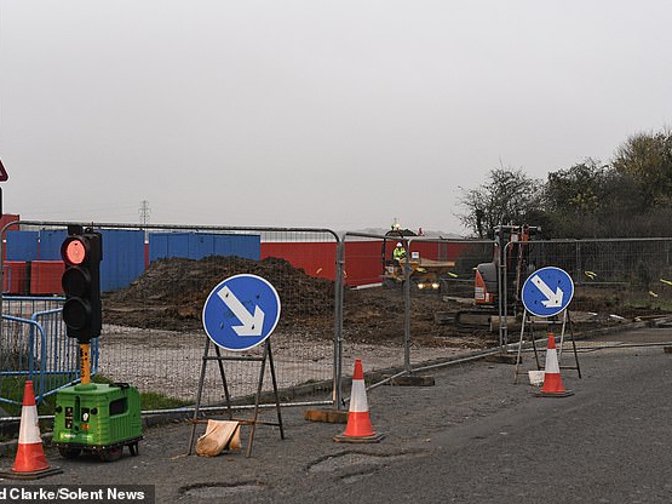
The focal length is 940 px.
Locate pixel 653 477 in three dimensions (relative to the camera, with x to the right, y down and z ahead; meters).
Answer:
(2.56, 1.82, 7.61)

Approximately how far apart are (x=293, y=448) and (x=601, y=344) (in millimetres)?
11639

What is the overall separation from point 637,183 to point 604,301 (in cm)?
3611

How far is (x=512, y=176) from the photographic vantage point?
5263cm

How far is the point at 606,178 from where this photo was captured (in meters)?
55.0

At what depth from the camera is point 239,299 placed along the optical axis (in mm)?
9243

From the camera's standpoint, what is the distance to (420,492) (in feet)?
23.7

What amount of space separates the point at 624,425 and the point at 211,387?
5.48 meters

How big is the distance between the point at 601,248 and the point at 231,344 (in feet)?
38.1

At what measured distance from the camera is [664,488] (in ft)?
23.8

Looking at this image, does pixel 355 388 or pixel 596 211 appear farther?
pixel 596 211

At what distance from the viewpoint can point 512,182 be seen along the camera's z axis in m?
52.3

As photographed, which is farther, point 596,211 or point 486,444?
point 596,211

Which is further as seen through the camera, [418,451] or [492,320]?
[492,320]

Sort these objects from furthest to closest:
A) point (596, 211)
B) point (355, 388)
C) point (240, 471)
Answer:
point (596, 211), point (355, 388), point (240, 471)

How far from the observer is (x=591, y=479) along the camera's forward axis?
24.9 feet

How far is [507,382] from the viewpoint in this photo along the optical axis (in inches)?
552

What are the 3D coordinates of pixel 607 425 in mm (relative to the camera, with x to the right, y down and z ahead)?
(2912, 1866, 10122)

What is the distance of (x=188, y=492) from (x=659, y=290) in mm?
15985

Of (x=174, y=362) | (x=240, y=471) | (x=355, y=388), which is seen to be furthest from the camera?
(x=174, y=362)

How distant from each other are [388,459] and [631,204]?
1868 inches

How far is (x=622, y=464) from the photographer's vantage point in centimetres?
813

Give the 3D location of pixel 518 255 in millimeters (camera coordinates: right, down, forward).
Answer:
(3683, 61, 18980)
